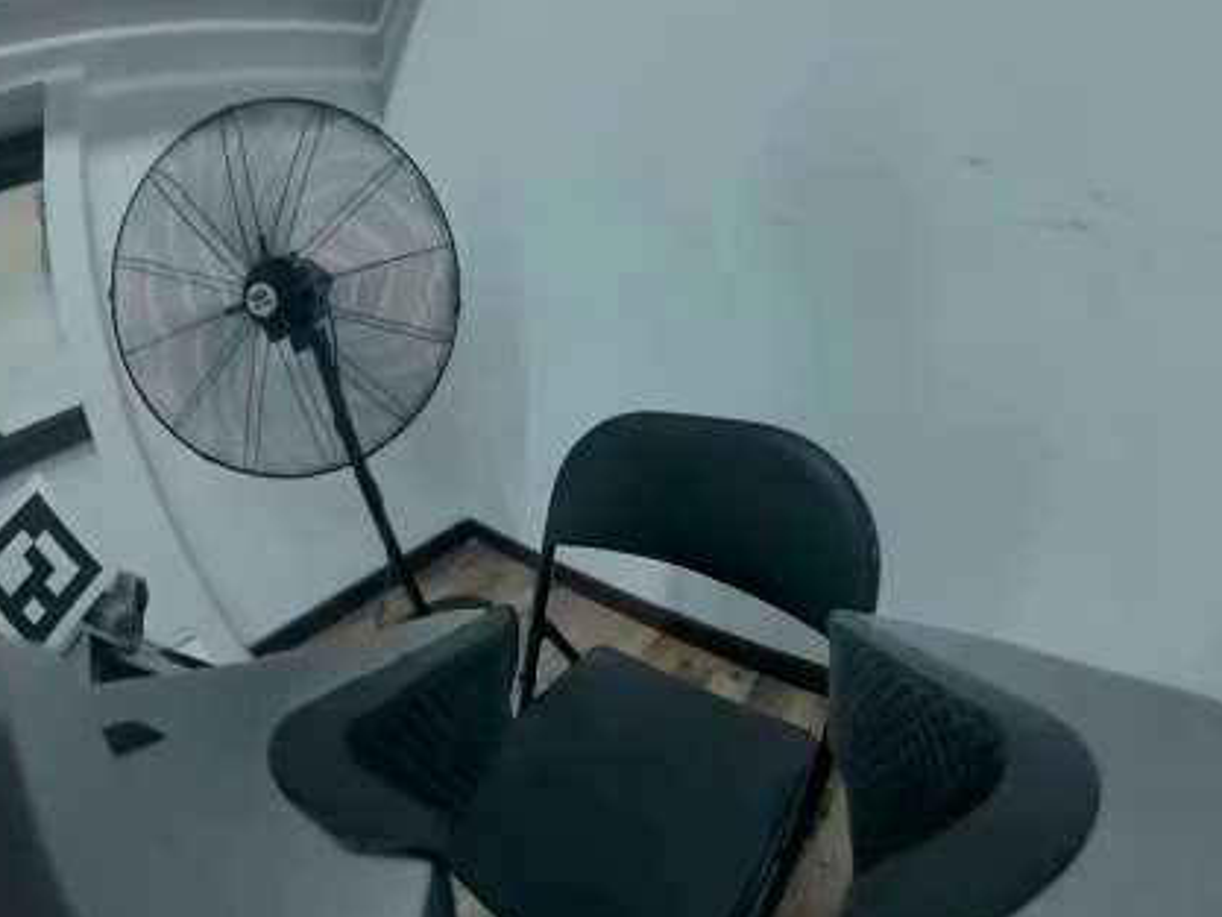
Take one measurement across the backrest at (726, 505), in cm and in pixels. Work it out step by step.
Real span ≈ 17.8 cm
Endpoints: (706, 572), (751, 424)
Span in the image = sqrt((751 - 706)^2 + (572 - 424)^2) = 155 px
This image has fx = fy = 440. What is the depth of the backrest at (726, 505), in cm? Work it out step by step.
Distance from the camera = focal length * real span / span in the image = 440 * 17.8 / 155 = 50.5 cm
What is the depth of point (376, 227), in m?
0.737
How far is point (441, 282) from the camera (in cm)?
80.8
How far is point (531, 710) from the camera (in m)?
0.559
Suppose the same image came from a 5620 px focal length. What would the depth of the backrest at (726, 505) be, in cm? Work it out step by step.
Distance from the camera = focal length * real span / span in the image = 5620 * 17.8 / 155 = 645.4 cm
